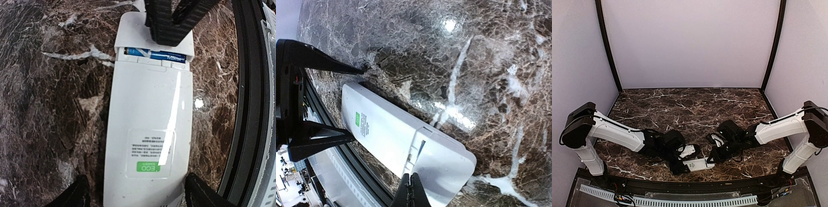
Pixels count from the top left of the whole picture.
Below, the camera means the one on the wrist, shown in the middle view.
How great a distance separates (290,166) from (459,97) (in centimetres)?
358.3

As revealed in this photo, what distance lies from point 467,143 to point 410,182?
1.77 inches

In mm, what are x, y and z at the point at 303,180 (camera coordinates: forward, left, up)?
(2181, 2180, -1560)

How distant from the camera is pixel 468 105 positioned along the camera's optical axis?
8.7 centimetres

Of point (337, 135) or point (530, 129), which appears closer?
point (530, 129)

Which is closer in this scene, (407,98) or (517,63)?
(517,63)

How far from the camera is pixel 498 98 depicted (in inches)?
2.96

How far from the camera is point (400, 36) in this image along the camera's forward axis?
0.11 metres

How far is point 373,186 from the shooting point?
0.18 metres

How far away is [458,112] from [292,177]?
345.0cm

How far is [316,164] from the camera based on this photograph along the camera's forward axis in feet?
1.46

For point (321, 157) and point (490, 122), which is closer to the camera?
point (490, 122)

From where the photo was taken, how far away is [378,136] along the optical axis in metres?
0.12

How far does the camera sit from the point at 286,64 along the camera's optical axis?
8.8 centimetres

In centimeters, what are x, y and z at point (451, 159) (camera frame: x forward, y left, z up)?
(8.3, -2.5, -3.4)

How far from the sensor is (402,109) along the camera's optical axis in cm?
11.6

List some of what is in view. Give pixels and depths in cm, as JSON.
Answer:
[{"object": "cover", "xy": [444, 167], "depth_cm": 8.6}]

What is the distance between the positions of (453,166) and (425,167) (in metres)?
0.02
